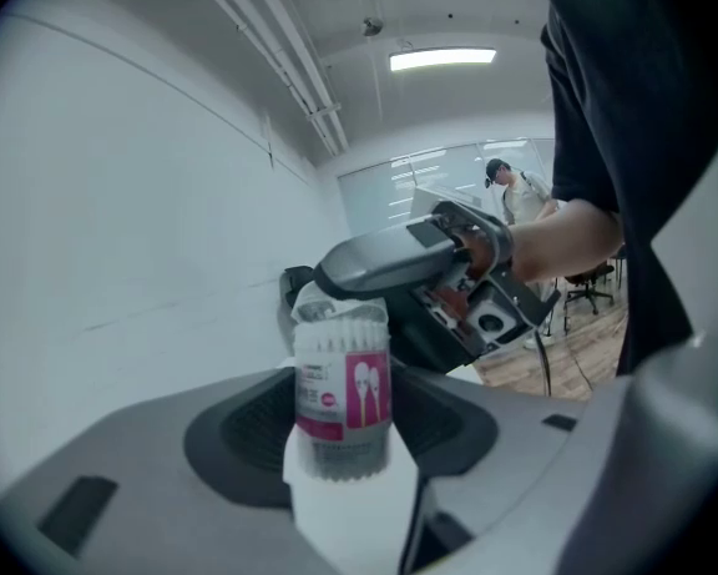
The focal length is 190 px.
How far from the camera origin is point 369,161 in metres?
2.401

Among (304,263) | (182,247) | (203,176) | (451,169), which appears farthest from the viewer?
(451,169)

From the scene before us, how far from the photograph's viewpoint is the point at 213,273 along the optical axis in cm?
68.2

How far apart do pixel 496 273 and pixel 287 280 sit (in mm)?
1305

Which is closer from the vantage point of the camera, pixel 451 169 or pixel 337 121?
pixel 337 121

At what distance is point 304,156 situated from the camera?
84.87 inches

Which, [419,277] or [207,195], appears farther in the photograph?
[207,195]

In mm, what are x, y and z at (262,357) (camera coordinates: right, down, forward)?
(-494, 368, 873)

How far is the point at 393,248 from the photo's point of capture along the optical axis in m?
0.091

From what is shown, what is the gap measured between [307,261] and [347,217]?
1240 millimetres

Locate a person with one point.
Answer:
[515,188]

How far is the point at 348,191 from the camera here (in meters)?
2.512

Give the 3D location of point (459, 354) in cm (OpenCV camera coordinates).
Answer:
(7.8, 5.3, 13.5)

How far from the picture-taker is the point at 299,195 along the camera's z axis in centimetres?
175.3

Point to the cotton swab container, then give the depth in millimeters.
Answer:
(344,393), 81 millimeters

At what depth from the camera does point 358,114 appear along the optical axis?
7.443 ft

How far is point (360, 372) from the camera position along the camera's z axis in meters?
0.083

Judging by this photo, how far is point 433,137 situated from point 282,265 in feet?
9.228

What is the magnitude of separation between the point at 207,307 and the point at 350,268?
0.818m
